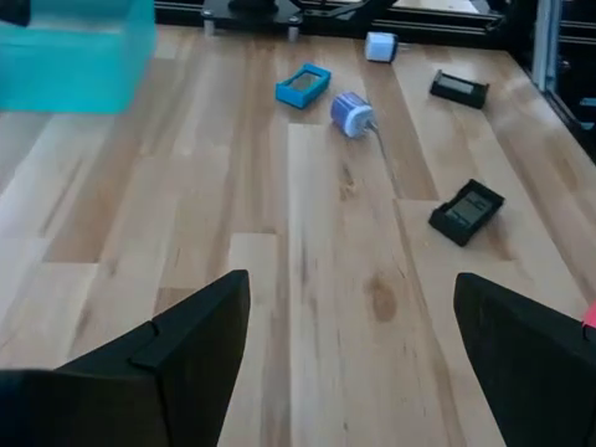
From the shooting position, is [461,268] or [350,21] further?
[350,21]

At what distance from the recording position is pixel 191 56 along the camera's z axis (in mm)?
478

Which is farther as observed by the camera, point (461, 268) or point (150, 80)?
point (150, 80)

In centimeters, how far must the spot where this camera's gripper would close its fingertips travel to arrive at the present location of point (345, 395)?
15.0

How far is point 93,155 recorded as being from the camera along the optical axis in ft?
1.160

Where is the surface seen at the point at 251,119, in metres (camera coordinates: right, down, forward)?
(-0.046, -0.103, 0.404)

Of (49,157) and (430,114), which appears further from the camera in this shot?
(430,114)

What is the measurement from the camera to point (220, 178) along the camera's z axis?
1.138ft

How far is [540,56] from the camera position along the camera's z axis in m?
0.473

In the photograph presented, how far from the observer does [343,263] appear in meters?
0.297

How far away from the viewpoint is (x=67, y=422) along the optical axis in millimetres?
41

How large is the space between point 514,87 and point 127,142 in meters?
0.454

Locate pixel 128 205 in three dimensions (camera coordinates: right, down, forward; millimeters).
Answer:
(-132, -14, 319)

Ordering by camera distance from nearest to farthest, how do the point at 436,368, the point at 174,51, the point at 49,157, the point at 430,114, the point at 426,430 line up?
the point at 426,430 < the point at 436,368 < the point at 49,157 < the point at 430,114 < the point at 174,51

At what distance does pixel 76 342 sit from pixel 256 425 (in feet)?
0.393

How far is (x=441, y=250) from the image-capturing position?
1.021 feet

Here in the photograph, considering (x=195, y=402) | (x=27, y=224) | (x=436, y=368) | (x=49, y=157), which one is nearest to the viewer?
(x=195, y=402)

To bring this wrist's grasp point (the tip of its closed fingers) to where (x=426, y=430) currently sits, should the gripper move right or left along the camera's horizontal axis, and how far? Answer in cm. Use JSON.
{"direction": "right", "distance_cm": 5.8}

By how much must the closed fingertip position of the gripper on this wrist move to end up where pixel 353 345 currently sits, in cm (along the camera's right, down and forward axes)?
(2.1, 5.8, 14.6)

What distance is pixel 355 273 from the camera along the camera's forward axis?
11.47 inches

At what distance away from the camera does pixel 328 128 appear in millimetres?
405

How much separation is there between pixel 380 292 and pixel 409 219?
0.260 feet

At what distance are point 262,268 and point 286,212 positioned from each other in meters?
0.058

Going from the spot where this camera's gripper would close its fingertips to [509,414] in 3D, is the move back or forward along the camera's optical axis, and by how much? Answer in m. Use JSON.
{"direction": "back", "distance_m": 0.029}

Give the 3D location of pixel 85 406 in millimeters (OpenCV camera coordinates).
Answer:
(-23, 20, 44)

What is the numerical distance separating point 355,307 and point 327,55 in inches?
14.06

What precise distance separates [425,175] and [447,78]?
0.169 meters
